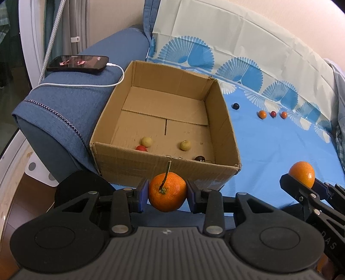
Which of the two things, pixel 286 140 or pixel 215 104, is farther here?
pixel 286 140

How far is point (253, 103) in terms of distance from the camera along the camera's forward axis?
69.1 centimetres

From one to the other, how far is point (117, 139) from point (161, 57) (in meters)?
0.524

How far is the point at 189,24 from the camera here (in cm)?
58.9

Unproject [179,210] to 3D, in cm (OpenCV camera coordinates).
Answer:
(2.5, 15.2, 34.4)

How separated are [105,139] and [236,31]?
746 mm

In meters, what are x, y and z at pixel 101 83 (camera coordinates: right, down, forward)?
(-0.153, -0.137, 0.327)

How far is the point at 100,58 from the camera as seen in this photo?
34.5cm

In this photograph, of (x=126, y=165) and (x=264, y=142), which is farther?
(x=264, y=142)

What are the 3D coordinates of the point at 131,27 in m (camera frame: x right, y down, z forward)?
(-0.186, -0.594, 0.650)

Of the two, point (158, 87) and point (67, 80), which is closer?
point (67, 80)

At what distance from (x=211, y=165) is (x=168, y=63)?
0.628 m

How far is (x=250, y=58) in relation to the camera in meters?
0.651

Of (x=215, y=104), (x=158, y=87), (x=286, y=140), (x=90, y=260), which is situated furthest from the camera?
(x=286, y=140)

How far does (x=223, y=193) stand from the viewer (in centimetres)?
38.0

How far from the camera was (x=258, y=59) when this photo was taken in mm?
647

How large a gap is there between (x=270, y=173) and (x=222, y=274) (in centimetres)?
52.7

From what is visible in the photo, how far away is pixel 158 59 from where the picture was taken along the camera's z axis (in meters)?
0.710

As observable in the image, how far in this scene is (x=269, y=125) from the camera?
2.020 feet

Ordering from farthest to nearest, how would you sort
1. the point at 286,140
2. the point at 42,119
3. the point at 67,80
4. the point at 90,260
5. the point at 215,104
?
the point at 286,140, the point at 215,104, the point at 67,80, the point at 42,119, the point at 90,260

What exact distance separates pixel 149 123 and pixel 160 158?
8.02 inches

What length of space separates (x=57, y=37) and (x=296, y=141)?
1309mm

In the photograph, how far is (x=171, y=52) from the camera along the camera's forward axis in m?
0.680
